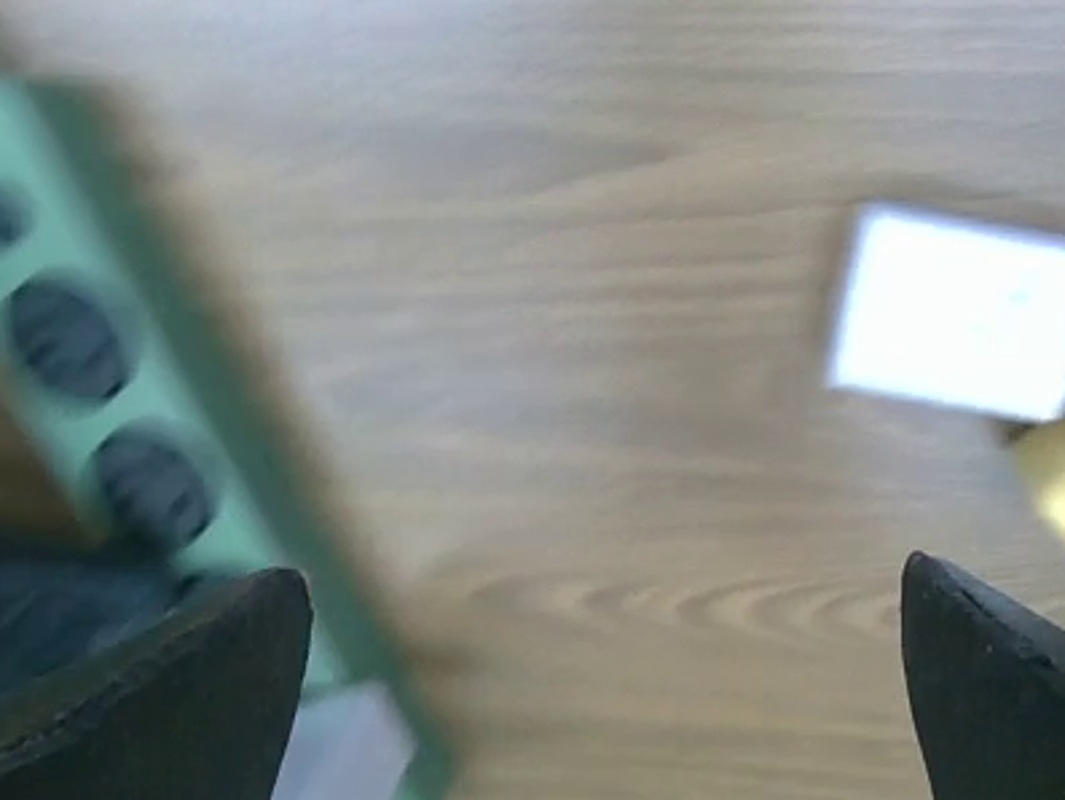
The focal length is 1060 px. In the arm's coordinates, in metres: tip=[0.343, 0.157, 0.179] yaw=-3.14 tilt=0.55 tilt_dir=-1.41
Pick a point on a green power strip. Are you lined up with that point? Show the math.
Green power strip: pixel (9, 183)
Going straight down, the gripper lands at: (675, 338)
Gap right in the picture ~ -0.163 m
Gap up in the picture ~ 0.045 m
Picture right, in the arm's axes = (cos(yaw), sin(yaw)) = (cos(-3.14), sin(-3.14)) = (-1.000, -0.002)
Picture up, in the arm's axes = (-sin(yaw), cos(yaw)) = (0.002, -1.000)
Move = gap right * picture right + gap up * picture up = -0.163 * (-1.000, -0.002) + 0.045 * (0.002, -1.000) = (0.163, -0.045) m
Target = tip + move = (0.343, 0.157) + (0.163, -0.045) = (0.506, 0.112) m
Distance to move = sqrt(0.163**2 + (-0.045)**2) = 0.169 m
Lined up (within 0.02 m)? 0.169 >= 0.02, so no
